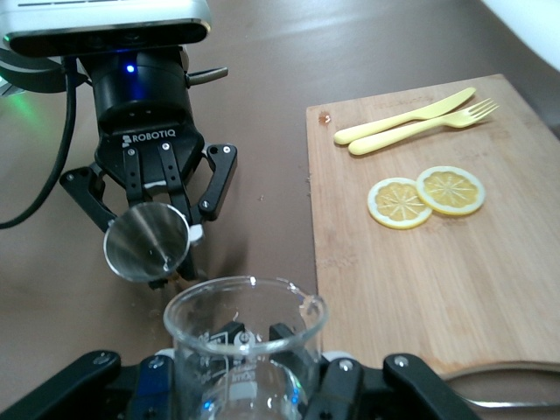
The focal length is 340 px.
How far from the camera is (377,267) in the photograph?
276mm

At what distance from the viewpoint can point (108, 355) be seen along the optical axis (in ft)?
0.339

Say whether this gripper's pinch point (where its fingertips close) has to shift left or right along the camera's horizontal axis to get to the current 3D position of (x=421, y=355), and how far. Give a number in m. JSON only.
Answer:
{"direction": "right", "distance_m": 0.105}

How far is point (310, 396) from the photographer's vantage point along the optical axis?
95 millimetres

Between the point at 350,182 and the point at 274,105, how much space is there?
0.217 meters

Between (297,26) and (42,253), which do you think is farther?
(297,26)

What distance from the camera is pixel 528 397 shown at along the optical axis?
214 millimetres

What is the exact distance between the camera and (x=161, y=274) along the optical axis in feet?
0.644

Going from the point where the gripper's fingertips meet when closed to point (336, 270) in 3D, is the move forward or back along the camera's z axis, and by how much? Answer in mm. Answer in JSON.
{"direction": "forward", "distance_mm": 117}

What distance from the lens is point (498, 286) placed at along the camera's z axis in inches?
9.68

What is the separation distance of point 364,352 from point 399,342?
1.00 inches

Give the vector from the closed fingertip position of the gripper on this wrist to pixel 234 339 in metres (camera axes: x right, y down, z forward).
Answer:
(-0.009, -0.008, -0.026)

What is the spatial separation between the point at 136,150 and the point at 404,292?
22.6 cm

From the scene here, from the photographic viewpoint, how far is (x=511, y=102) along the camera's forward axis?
370mm

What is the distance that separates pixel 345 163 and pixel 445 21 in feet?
1.266

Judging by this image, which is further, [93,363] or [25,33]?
[25,33]

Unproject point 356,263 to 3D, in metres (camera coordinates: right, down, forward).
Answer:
(0.062, 0.044, 0.282)

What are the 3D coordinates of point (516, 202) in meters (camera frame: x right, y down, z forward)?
(0.201, -0.008, 0.288)

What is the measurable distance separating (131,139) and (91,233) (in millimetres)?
206

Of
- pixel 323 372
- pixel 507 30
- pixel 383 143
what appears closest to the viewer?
pixel 323 372

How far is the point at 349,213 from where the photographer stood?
1.041ft

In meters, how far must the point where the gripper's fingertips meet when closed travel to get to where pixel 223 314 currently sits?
0.021

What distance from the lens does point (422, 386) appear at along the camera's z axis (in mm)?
93

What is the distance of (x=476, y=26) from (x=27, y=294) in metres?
0.710

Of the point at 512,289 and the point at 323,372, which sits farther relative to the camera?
the point at 512,289

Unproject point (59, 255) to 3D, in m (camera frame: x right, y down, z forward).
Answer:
(-0.258, 0.051, 0.389)

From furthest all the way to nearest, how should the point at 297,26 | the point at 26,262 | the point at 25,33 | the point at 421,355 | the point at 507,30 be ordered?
the point at 297,26, the point at 507,30, the point at 26,262, the point at 421,355, the point at 25,33
